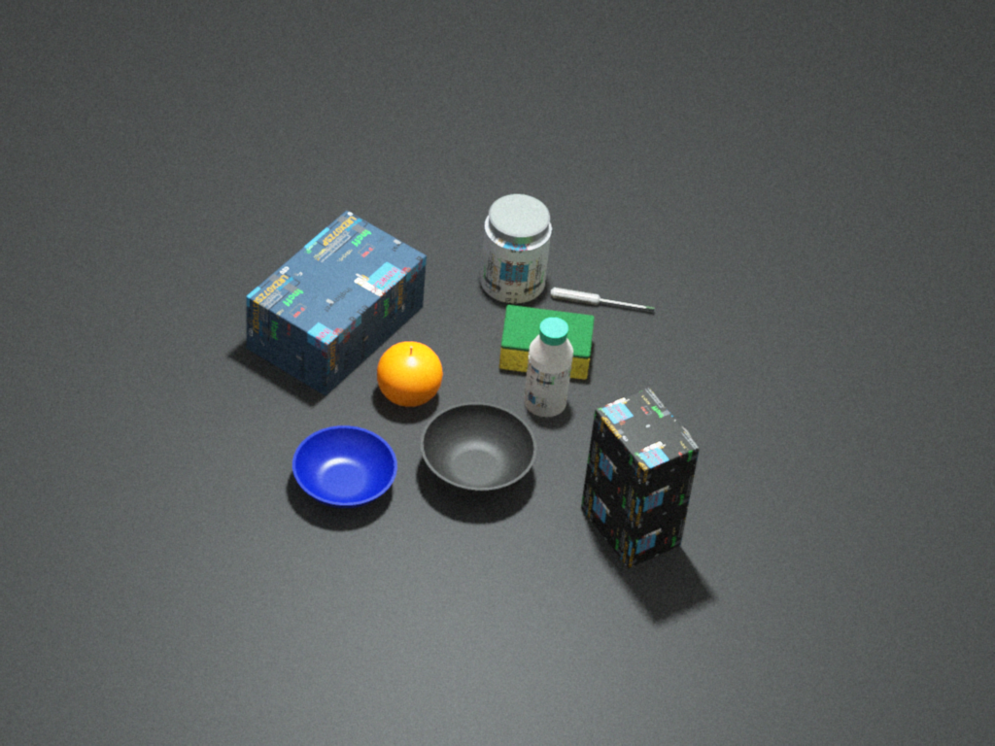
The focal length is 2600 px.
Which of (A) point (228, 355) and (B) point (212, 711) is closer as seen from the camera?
(B) point (212, 711)

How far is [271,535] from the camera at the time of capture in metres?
2.72

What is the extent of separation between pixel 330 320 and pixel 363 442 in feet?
0.46

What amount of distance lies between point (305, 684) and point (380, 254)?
538 millimetres

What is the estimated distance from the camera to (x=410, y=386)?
9.230 feet

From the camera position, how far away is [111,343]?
113.84 inches

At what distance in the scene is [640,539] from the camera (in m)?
2.70

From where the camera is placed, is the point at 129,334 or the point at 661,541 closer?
the point at 661,541

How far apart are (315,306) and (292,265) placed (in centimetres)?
6.7

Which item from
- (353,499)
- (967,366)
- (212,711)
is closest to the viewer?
(212,711)

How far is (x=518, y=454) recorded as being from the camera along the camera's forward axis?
9.200 feet

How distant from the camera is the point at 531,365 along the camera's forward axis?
282.0 cm

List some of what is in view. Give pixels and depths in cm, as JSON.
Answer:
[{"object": "bottle", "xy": [549, 369], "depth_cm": 280.6}, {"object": "jar", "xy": [515, 249], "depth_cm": 290.6}]

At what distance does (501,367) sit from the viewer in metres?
2.90

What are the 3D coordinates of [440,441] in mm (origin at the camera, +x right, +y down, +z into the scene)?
(-61, 74, 2808)

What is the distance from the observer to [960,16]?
338.7 centimetres

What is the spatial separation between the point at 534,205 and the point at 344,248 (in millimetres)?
220

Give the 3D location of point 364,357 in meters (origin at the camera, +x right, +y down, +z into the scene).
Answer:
(-0.147, -0.017, 2.896)
